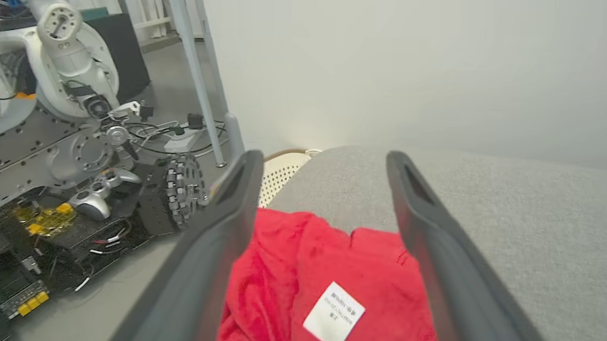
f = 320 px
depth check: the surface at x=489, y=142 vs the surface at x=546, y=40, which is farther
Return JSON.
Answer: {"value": "surface at x=489, y=142"}
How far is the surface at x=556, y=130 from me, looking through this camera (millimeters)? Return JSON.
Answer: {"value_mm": 605}
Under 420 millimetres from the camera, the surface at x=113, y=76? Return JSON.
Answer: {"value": false}
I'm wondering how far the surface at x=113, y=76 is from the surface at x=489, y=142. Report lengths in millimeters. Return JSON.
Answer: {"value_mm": 946}
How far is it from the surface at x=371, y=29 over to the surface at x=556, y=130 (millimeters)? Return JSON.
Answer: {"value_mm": 442}
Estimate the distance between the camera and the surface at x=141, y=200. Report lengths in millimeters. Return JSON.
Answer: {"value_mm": 833}
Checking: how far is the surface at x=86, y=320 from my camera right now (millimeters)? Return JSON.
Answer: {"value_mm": 743}
